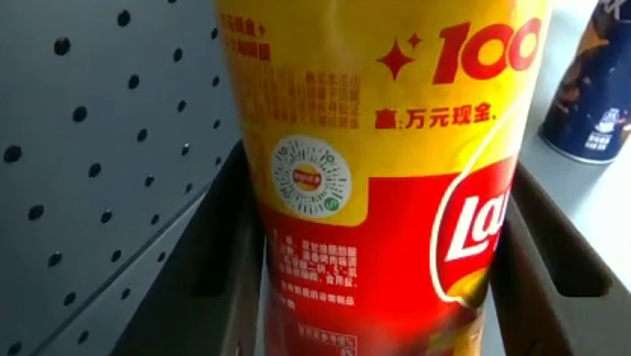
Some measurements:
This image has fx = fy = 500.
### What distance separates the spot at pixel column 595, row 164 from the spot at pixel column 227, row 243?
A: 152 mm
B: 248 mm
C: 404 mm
C

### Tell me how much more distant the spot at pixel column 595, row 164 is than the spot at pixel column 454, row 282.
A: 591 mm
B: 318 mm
B

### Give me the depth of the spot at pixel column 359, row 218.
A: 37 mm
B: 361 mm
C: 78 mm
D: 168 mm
C

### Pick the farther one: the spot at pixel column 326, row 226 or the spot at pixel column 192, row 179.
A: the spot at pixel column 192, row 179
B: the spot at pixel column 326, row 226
A

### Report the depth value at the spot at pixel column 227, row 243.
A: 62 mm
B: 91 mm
B

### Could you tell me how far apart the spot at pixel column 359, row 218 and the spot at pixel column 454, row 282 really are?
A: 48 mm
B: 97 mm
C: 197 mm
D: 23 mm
D

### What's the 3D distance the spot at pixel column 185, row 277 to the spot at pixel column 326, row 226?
24 mm

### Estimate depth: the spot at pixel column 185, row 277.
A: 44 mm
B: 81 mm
B

